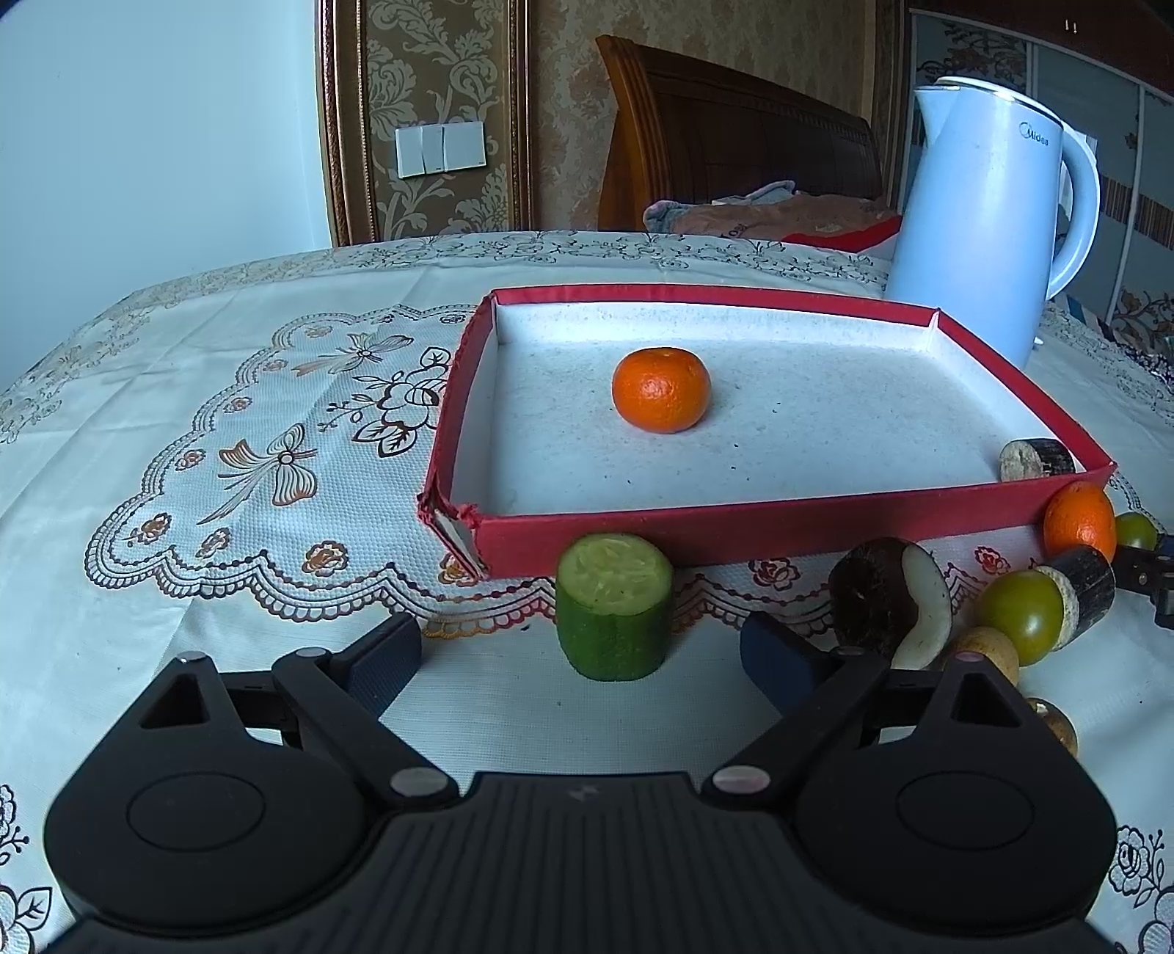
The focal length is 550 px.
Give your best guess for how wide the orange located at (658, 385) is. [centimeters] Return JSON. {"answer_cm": 4}
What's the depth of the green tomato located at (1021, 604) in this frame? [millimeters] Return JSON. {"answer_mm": 133}
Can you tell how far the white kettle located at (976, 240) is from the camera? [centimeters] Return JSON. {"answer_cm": 31}
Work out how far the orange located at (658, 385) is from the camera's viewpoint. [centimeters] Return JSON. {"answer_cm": 23}
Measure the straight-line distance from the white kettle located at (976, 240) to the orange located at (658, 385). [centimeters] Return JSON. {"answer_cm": 32}
